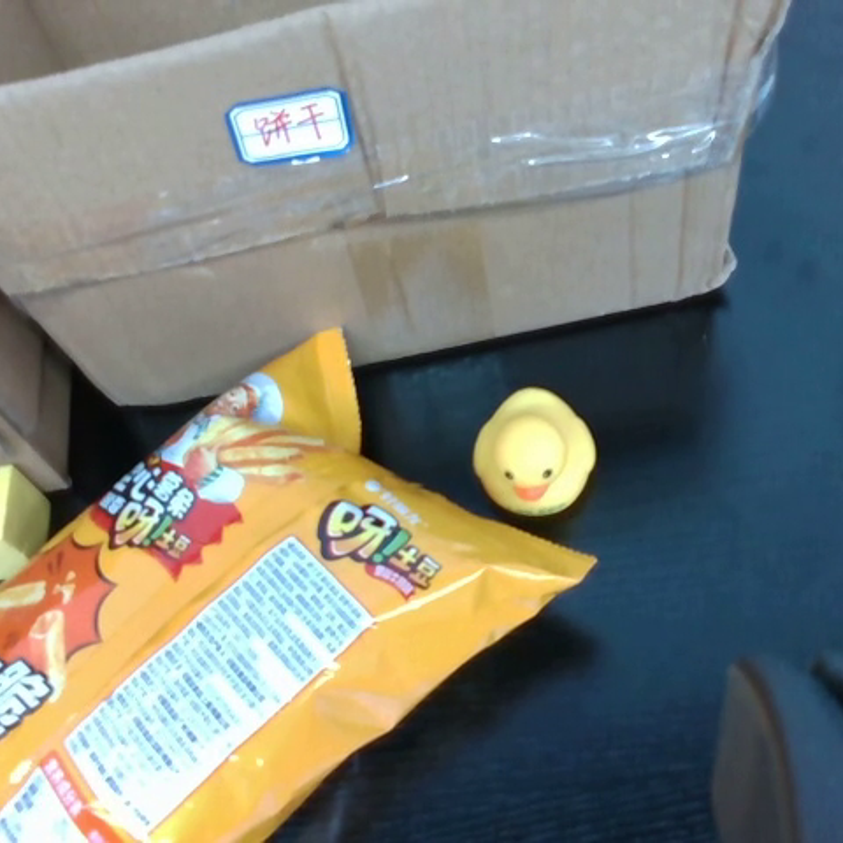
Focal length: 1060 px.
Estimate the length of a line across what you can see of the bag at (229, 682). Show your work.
Actual span ≈ 13.4 cm
Opposite edges: (87, 509), (315, 788)
Span in pixels = √((315 − 87)² + (788 − 509)²) = 360 px
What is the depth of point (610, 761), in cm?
37.6
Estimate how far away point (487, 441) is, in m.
0.419
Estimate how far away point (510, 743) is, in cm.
38.5
